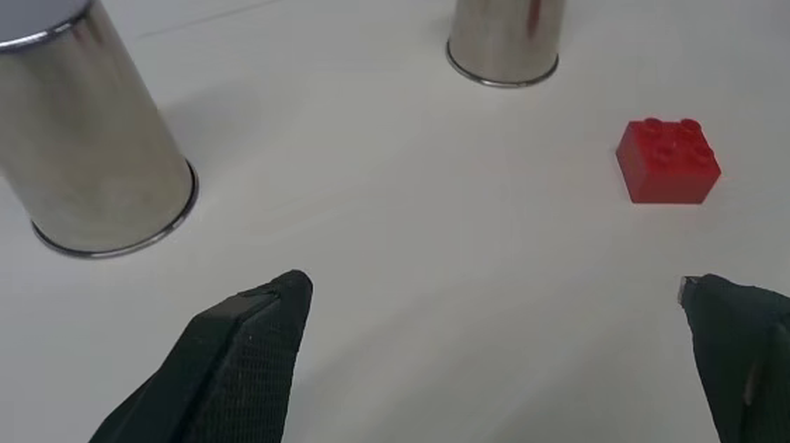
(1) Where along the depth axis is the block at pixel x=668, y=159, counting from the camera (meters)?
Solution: 0.217 m.
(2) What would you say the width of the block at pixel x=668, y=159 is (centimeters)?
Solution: I'd say 3.9 cm.
